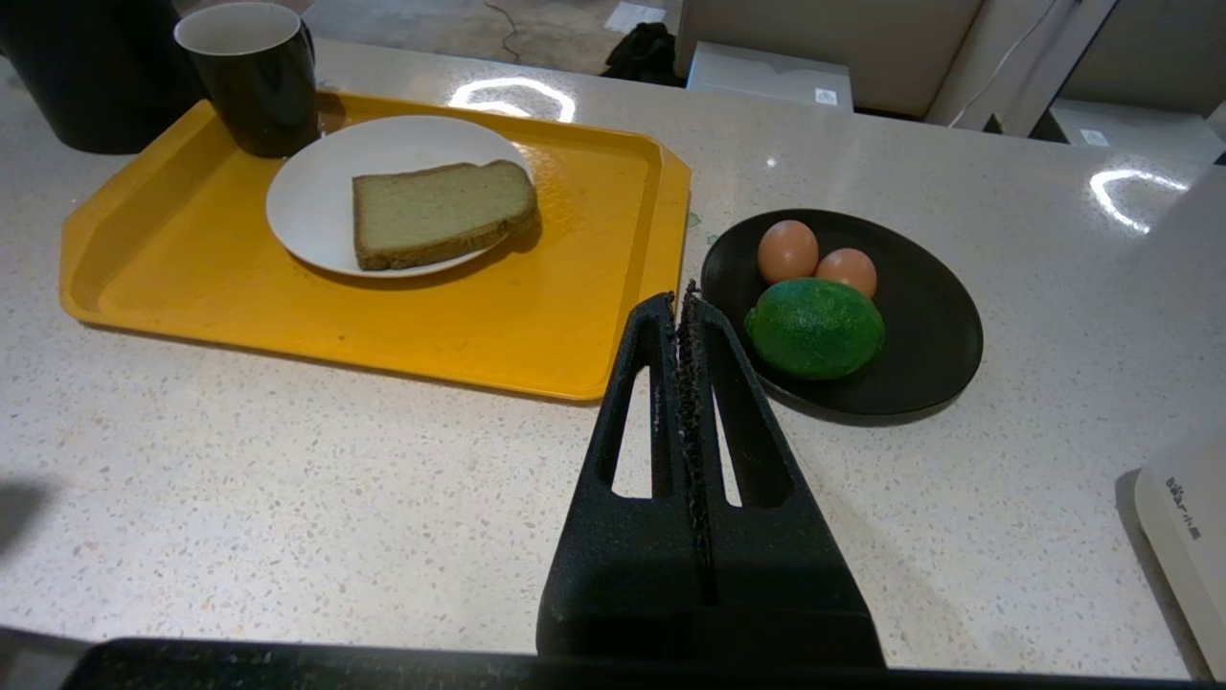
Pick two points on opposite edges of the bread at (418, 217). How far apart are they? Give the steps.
True size ~ 13.3 cm
Opposite edges: (353, 226), (537, 202)
Size in the image = sqrt((537 - 353)**2 + (226 - 202)**2) = 186 px
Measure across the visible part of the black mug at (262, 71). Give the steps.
True size ~ 9.1 cm
Opposite edges: (211, 101), (311, 43)
Size in the image = sqrt((311 - 211)**2 + (101 - 43)**2) = 116 px
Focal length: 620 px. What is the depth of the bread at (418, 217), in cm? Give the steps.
Distance = focal length * true size / size in the image = 620 * 13.3 / 186 = 44.3 cm
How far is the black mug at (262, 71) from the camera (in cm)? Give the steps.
Distance = focal length * true size / size in the image = 620 * 9.1 / 116 = 48.6 cm
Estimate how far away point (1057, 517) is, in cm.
36.9
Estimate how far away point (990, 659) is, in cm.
31.5
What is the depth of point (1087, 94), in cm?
196.0
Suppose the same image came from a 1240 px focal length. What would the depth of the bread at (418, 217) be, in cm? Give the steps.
Distance = focal length * true size / size in the image = 1240 * 13.3 / 186 = 88.7 cm
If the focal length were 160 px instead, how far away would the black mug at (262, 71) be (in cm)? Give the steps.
Distance = focal length * true size / size in the image = 160 * 9.1 / 116 = 12.6 cm
